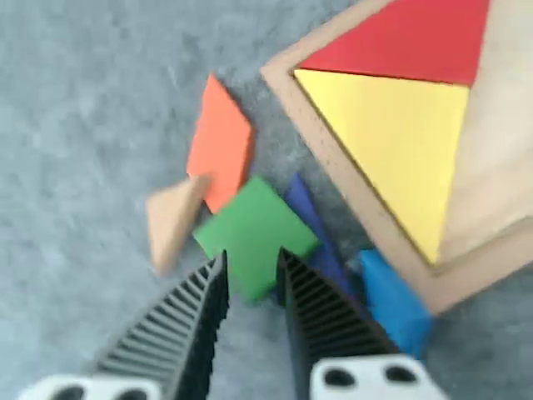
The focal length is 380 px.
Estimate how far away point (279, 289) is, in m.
0.122
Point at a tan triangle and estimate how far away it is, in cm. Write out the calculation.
Location: (171, 218)
Edges: (146, 208), (193, 227)
Apparent span = sqrt((193 - 146)^2 + (227 - 208)^2) = 51 px
Physical span ≈ 2.2 cm
Distance from the camera = focal length * physical span / apparent span = 380 * 2.2 / 51 = 16.4 cm
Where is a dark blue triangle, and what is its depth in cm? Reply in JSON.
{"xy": [330, 260], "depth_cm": 14.0}
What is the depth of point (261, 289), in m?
0.135
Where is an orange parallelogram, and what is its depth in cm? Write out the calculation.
Location: (221, 144)
Edges: (208, 207), (234, 98)
Apparent span = sqrt((234 - 208)^2 + (207 - 98)^2) = 112 px
Physical span ≈ 4.8 cm
Distance from the camera = focal length * physical span / apparent span = 380 * 4.8 / 112 = 16.3 cm
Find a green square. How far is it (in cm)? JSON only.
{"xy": [254, 236], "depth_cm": 13.8}
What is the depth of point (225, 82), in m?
0.170
